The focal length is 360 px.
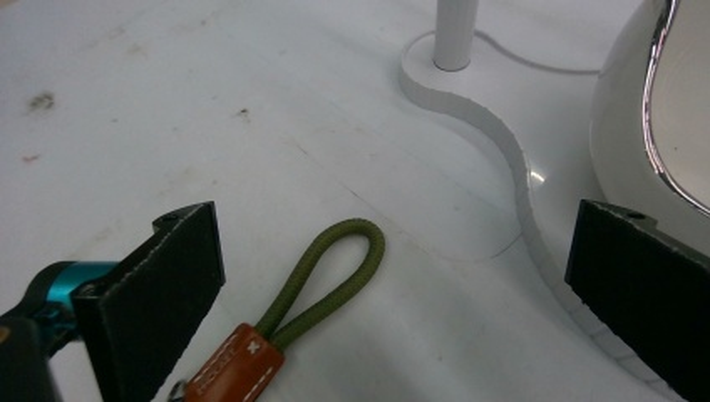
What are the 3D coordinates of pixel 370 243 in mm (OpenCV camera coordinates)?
(8, 18, 158)

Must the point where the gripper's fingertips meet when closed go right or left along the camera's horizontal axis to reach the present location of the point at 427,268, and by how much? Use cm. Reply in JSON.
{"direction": "right", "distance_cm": 2.2}

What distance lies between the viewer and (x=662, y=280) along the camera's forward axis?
2.55 inches

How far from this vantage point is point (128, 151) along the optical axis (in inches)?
8.42

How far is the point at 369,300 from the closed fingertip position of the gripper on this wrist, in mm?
47

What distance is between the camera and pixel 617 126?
0.107 m

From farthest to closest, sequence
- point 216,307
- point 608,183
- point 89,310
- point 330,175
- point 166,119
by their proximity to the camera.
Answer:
1. point 166,119
2. point 330,175
3. point 216,307
4. point 608,183
5. point 89,310

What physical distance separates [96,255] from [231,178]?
2.94 inches

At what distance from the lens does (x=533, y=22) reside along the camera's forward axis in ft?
0.730

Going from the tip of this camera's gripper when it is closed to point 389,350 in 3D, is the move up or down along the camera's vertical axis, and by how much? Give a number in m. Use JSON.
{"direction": "down", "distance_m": 0.048}

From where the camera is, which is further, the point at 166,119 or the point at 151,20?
the point at 151,20

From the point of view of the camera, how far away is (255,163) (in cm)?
19.5

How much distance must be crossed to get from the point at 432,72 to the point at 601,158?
4.04 inches

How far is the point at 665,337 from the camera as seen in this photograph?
0.213 feet

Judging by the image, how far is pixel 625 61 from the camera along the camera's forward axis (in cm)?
10.6

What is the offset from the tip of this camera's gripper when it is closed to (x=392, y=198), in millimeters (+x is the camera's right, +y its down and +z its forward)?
(9, -10, 59)

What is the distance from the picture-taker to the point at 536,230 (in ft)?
0.481

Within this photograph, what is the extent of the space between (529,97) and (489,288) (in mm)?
96

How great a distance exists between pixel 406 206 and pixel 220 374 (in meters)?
0.101

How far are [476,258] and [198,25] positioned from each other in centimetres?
26.7

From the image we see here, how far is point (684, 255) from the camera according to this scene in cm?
6.1

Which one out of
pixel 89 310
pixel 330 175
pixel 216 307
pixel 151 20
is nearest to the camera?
pixel 89 310

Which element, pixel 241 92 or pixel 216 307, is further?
pixel 241 92

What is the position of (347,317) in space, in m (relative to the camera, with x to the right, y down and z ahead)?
(-0.002, 0.046, 0.144)

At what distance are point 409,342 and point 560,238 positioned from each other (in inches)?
2.74

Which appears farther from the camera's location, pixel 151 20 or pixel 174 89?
pixel 151 20

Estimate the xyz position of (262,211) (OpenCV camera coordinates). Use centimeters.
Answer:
(-4.5, 0.5, 17.8)
